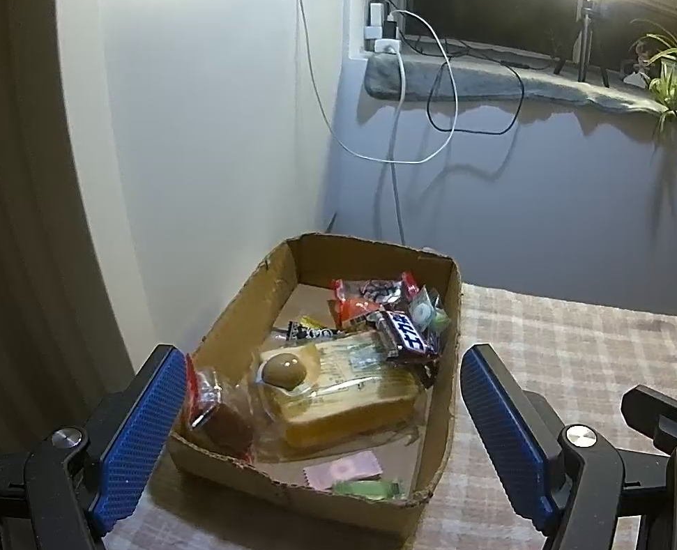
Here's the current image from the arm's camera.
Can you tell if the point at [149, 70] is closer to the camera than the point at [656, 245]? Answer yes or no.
yes

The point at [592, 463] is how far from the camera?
68 millimeters

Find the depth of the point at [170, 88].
252 millimeters

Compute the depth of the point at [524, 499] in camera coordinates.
73 millimeters

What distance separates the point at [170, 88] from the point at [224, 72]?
85 millimeters

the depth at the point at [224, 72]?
322 millimeters

